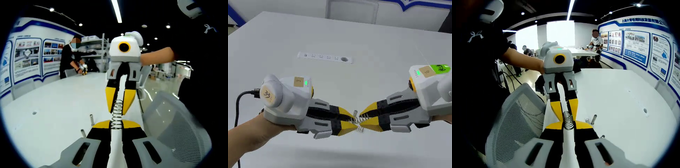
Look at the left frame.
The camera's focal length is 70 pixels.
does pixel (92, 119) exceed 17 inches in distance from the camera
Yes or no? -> no
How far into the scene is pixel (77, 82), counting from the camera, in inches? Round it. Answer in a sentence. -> From where the picture was taken, pixel (77, 82) is about 34 inches away.
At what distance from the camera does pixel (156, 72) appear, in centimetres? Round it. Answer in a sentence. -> Relative to the camera, pixel (156, 72) sits at a depth of 451 centimetres.
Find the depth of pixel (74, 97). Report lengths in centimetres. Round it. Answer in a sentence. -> Pixel (74, 97) has a depth from the camera of 50 centimetres.
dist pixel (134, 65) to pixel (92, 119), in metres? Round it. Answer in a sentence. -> Measured point to point, pixel (134, 65) and pixel (92, 119) are 0.24 metres apart.
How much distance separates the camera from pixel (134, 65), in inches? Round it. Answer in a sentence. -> Pixel (134, 65) lies at roughly 7 inches from the camera.
